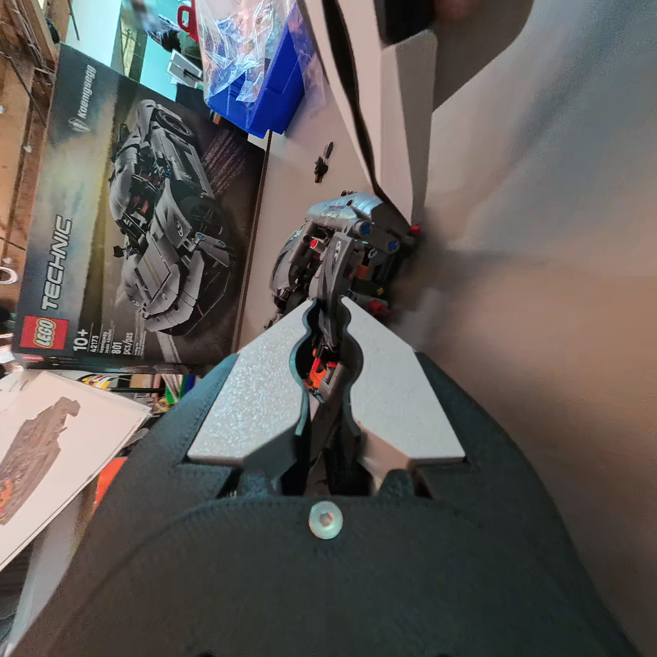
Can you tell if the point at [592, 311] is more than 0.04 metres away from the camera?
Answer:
yes
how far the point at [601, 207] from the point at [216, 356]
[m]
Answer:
roughly 0.478 metres
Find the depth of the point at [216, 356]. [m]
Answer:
roughly 0.468 metres
